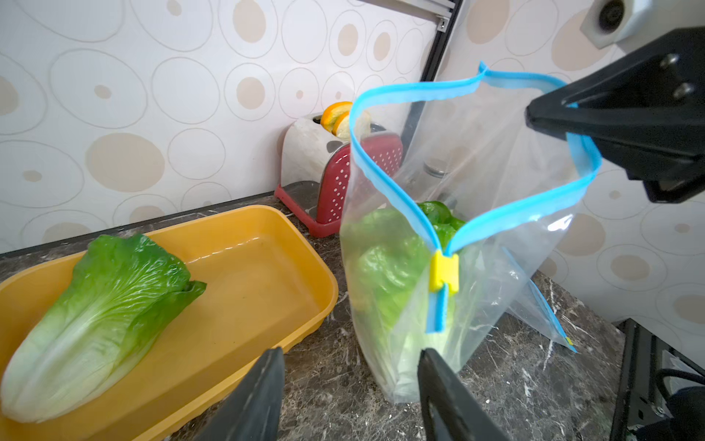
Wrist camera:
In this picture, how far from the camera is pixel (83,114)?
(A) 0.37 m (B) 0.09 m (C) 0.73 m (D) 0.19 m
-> (A)
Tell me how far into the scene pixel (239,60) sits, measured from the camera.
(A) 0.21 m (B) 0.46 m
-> (B)
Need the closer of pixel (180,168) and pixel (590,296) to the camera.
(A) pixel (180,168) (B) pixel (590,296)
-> (A)
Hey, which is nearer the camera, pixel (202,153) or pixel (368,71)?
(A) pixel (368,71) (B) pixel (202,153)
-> (B)
